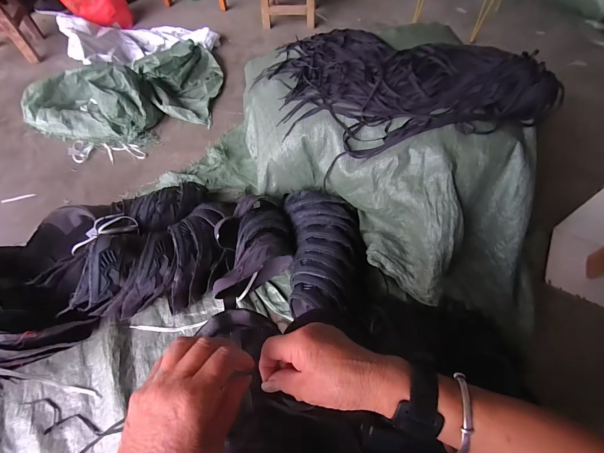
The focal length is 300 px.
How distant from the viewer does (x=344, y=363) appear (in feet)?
0.860

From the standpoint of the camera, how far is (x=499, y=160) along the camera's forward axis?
2.160 feet

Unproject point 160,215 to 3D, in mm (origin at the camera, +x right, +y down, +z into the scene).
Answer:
(-389, -31, 818)

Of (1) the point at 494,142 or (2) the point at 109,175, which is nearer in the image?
(1) the point at 494,142

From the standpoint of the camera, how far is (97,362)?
0.739 m

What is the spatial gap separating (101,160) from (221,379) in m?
1.216

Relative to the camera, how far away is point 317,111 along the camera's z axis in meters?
0.766

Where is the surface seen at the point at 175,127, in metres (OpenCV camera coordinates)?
(-0.524, -0.409, 1.237)

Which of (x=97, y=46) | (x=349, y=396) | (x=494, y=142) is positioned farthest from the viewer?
(x=97, y=46)

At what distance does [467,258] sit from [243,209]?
2.012 feet

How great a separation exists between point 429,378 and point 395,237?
0.537 meters

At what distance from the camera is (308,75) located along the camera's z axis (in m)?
0.814

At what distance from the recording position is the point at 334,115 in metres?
0.742

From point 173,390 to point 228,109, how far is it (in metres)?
1.293

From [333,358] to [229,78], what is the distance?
1.496 metres

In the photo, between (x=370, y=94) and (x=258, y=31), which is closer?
(x=370, y=94)

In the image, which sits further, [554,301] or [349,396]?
[554,301]

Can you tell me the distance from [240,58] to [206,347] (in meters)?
1.602

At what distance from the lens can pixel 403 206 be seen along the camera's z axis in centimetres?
68.7

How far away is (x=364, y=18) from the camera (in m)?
1.718

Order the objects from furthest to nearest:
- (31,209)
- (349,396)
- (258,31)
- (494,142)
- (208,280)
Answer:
(258,31), (31,209), (208,280), (494,142), (349,396)

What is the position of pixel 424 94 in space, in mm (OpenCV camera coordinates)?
(281, -305, 686)

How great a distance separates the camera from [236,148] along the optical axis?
1160 millimetres
